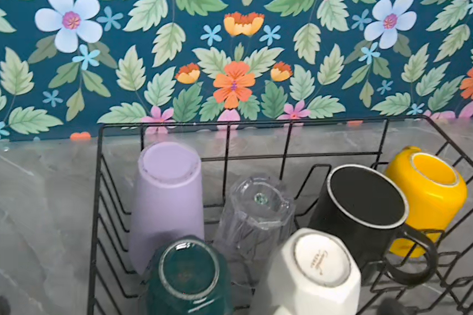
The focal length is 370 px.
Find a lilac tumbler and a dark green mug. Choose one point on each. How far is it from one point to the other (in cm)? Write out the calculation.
Lilac tumbler: at (166, 209), depth ≈ 34.1 cm
Dark green mug: at (188, 308), depth ≈ 26.7 cm
Difference across the image ≈ 5.2 cm
Depth difference = 34.1 - 26.7 = 7.4 cm
Total distance = √(difference across the image² + depth difference²) = √(5.2² + 7.4²) = 9.0 cm
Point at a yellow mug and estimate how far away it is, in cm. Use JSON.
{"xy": [432, 184], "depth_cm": 39.3}
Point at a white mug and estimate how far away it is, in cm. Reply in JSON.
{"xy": [303, 306], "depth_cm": 28.8}
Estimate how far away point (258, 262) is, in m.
0.375
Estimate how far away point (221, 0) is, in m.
0.535
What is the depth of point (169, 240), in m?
0.362
